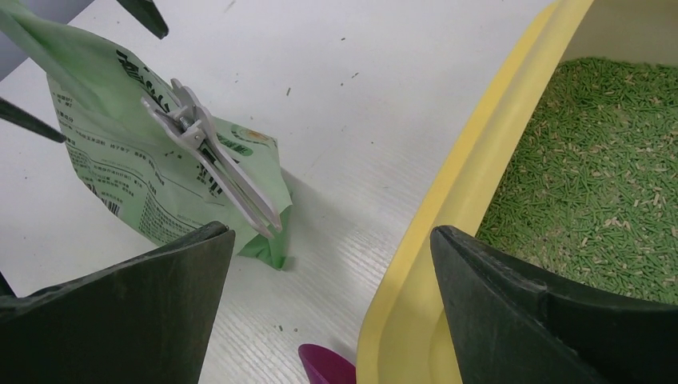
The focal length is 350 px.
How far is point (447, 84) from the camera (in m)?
0.350
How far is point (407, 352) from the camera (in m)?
0.166
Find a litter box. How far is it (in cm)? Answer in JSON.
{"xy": [617, 30], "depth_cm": 27.3}
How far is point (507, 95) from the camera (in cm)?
19.3
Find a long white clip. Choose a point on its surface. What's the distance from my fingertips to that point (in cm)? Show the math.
Where the fingertips would meet: at (330, 232), depth ≈ 14.9 cm
Long white clip: at (187, 123), depth ≈ 18.8 cm
Ahead = object depth − fingertip depth = 18.8 − 14.9 = 3.9 cm
Right of the fingertips ≈ -7.9 cm
Down from the fingertips ≈ -5.5 cm
Distance = √(ahead² + right² + down²) = √(3.9² + (-7.9)² + (-5.5)²) = 10.4 cm
